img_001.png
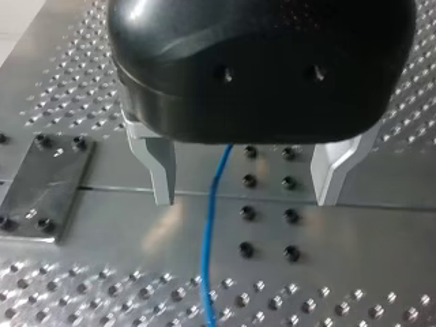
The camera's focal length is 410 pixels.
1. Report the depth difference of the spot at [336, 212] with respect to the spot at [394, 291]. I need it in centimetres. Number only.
4.0
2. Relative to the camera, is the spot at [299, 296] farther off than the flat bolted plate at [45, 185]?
no
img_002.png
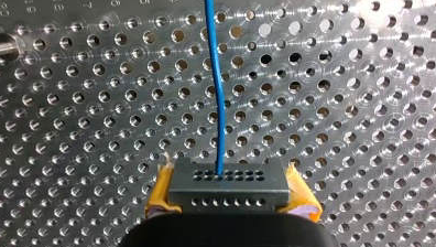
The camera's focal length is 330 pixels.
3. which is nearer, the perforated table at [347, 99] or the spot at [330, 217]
perforated table at [347, 99]
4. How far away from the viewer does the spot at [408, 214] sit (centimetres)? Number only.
26.3
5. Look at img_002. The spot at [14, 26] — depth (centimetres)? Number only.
23.7
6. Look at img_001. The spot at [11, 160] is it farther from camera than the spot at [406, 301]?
yes
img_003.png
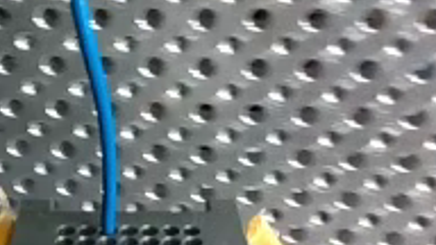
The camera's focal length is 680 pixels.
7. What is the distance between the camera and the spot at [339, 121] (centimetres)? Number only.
28.0
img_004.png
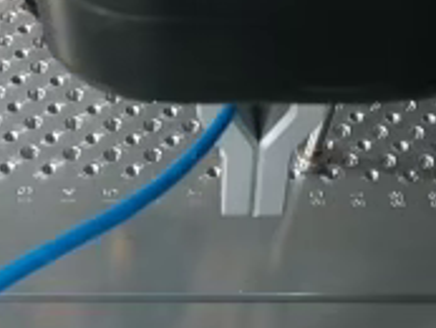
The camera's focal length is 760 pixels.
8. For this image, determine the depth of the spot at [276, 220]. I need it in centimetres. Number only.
36.0
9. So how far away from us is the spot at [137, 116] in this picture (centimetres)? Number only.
39.3
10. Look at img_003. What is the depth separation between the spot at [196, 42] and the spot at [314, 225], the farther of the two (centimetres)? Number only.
4.4
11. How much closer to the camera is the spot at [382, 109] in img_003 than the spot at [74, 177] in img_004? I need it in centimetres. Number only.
8.5
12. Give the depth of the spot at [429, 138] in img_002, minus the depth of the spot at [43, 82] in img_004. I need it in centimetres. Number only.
-16.0
